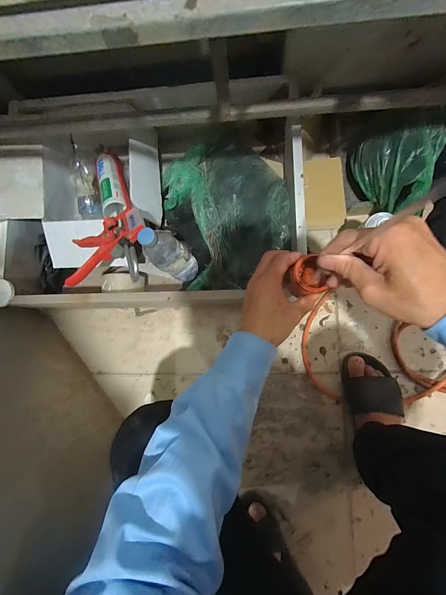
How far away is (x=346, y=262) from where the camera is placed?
270mm

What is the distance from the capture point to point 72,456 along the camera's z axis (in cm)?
47.7

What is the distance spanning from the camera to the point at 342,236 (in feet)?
0.849

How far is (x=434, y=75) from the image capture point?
545 mm

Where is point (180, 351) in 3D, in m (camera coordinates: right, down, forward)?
(-0.103, 0.129, 0.669)

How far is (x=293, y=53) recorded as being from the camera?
507mm

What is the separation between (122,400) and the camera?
2.186 ft

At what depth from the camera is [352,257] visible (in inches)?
10.51

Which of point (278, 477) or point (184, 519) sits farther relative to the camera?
point (278, 477)

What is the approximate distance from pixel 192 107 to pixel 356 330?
614 mm

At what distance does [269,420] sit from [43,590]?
447mm

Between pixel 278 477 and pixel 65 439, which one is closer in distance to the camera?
pixel 65 439

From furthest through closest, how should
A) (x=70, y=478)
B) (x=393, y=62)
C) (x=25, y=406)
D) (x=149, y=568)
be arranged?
(x=393, y=62) > (x=25, y=406) > (x=70, y=478) > (x=149, y=568)

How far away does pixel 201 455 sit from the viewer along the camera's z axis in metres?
0.284

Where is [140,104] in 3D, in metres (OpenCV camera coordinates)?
(-0.172, -0.403, 0.584)

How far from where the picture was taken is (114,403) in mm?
662

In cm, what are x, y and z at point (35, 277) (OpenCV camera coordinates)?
(-41.8, -4.4, 62.3)

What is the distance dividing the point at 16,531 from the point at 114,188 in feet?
1.752

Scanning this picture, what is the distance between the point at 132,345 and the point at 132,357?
0.028 metres

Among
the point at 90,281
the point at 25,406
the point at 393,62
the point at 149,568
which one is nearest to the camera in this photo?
the point at 149,568

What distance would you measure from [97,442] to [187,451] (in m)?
0.348

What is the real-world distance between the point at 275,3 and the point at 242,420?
1.264 feet

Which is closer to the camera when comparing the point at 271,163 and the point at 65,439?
the point at 65,439
